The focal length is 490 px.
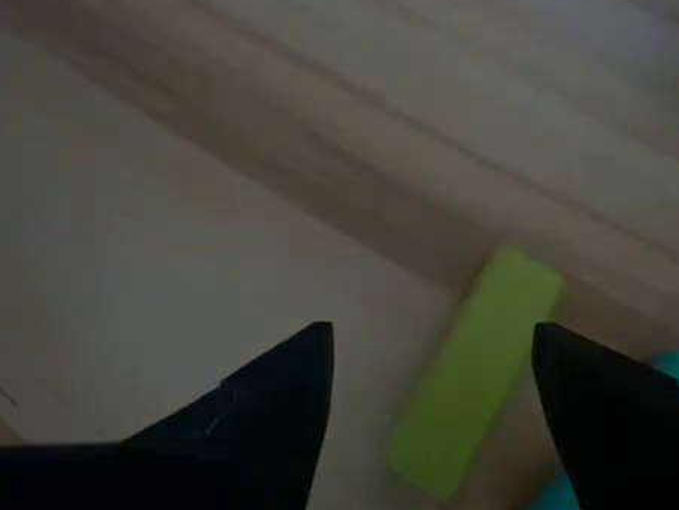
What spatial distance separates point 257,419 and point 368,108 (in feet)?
0.47

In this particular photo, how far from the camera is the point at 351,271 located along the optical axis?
0.548 ft

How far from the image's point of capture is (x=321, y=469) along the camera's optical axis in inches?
5.98

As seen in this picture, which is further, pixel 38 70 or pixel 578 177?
pixel 38 70

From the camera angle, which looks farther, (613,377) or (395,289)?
(395,289)

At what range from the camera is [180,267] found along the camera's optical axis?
0.17m

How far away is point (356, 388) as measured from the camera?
157 millimetres

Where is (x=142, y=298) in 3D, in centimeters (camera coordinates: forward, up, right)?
(17.2, -1.5, -6.6)

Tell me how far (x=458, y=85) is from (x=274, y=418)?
153 mm

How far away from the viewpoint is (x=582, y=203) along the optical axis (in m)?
0.16

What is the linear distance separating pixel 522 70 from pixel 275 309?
0.13 meters

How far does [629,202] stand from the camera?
163mm

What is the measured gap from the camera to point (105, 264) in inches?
6.98

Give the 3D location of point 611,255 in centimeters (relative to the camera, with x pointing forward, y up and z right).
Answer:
(15.9, 0.0, 9.3)

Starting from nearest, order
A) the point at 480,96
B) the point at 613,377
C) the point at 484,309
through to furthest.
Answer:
the point at 613,377
the point at 484,309
the point at 480,96

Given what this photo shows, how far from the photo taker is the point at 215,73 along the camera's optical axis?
0.19 meters

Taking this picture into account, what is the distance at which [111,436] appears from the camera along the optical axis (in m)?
0.16

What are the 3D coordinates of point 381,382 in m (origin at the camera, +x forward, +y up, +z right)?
(0.157, -0.041, 0.014)

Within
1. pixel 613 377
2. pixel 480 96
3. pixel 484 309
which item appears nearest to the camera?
pixel 613 377

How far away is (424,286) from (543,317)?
0.130 ft

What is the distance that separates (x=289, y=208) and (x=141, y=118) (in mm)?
68

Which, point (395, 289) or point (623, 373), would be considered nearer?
point (623, 373)

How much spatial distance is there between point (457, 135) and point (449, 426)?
10.1 cm
